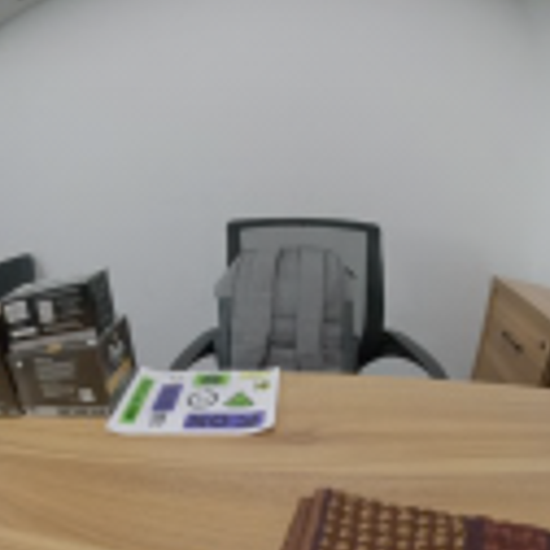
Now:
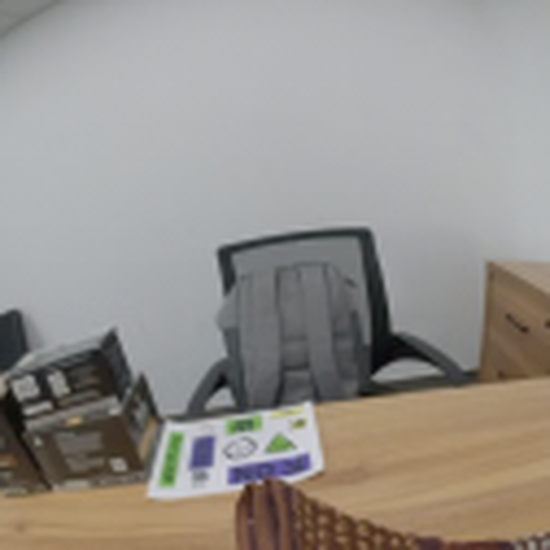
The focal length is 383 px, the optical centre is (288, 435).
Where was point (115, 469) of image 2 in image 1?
[83, 399]
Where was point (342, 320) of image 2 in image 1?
[335, 307]
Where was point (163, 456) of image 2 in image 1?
[130, 396]
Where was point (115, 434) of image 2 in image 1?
[88, 365]
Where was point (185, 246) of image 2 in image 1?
[201, 217]
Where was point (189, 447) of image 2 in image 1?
[156, 392]
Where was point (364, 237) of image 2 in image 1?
[372, 233]
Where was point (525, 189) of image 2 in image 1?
[546, 217]
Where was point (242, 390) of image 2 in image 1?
[227, 359]
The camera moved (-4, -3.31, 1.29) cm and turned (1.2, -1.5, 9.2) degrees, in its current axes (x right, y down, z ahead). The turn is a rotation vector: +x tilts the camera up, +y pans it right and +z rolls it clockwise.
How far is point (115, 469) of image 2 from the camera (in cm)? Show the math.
Match in image 1: (83, 399)
Lens distortion: too large to triangulate
Depth ~ 40.3 cm
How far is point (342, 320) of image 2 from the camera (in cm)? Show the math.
Match in image 1: (335, 307)
Lens distortion: too large to triangulate
Depth ~ 83.9 cm
